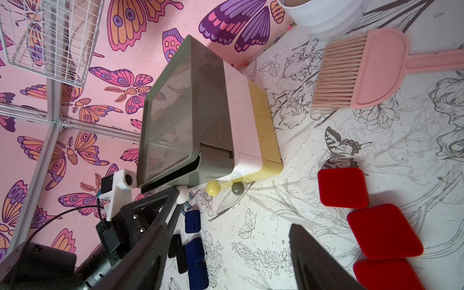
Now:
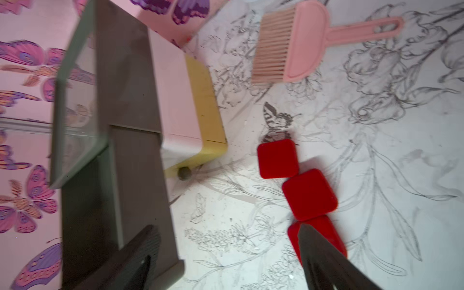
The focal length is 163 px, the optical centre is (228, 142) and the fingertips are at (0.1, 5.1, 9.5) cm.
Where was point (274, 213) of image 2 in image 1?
[336, 244]
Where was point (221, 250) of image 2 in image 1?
[271, 272]
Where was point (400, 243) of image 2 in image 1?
out of view
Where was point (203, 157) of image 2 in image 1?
[259, 175]
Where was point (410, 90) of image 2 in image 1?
out of view
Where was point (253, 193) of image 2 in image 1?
[311, 219]
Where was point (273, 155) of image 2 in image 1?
[338, 182]
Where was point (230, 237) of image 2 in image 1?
[281, 260]
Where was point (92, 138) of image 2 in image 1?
[184, 152]
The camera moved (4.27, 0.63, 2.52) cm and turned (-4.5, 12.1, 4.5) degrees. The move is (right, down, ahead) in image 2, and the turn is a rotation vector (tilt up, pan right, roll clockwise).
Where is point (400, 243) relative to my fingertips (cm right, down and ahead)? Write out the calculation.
Match in image 1: out of view, so can't triangulate
Depth by eye ≈ 18.4 cm
Right of the camera ≈ 19.5 cm
Down from the camera ≈ 10.7 cm
From the fingertips = (right, down, depth) - fingertips = (19.5, 10.7, 18.4) - (0.1, 5.1, 9.5) = (19.4, 5.6, 8.9) cm
Would closing now pinch that exact spot? no
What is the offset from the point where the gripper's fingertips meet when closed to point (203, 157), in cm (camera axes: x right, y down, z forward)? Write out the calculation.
Match in image 1: (259, 175)
Lens distortion: small
Corrected for the turn = (259, 175) rotated by (4.5, -12.1, -4.5) degrees = (226, 160)
Disparity in x = 226 - 203 = 23 px
Pixels from centre = 226 - 228 = -2 px
Depth = (focal length · move right - pixels from centre · move ahead) / disparity = (163 · 4.27 - (-2) · 2.52) / 23 = (696.01 - (-5.04)) / 23 = 701.05 / 23 = 30.5 cm
Right of the camera ≈ -4.5 cm
Down from the camera ≈ 2.6 cm
From the fingertips = (right, down, depth) - fingertips = (-4.5, 2.6, 30.5) - (0.1, 5.1, 9.5) = (-4.6, -2.5, 21.0) cm
Would closing now pinch that exact spot? no
